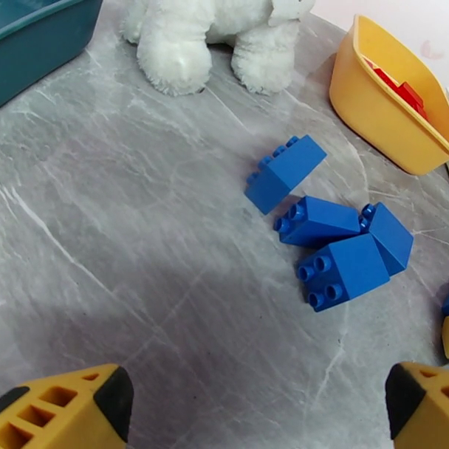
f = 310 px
(1) Between the yellow tray at (418, 144) and the teal tray at (34, 47), which object is the farther one from the gripper's fingertips? Answer in JSON.
Solution: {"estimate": "yellow tray"}
(2) Does the yellow tray at (418, 144) have to move farther from or closer to the camera to get to the plush dog at (172, 32)? Answer in JSON.
Solution: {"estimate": "closer"}
(3) Which side of the image would the teal tray at (34, 47) move toward on its way to the plush dog at (172, 32), the left or the right? Answer in JSON.
Solution: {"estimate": "right"}
(4) Regarding the picture, is the plush dog at (172, 32) down or up from the yellow tray at (418, 144)? Answer in JSON.
Solution: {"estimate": "up"}
